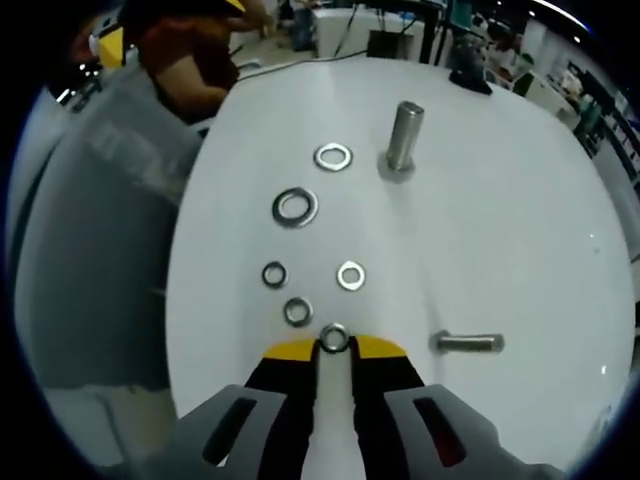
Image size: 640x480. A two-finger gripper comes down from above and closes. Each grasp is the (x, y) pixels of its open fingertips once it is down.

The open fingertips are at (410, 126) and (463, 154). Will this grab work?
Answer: No

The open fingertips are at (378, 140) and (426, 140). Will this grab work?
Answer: Yes

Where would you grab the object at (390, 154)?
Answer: [[377, 131], [428, 148]]

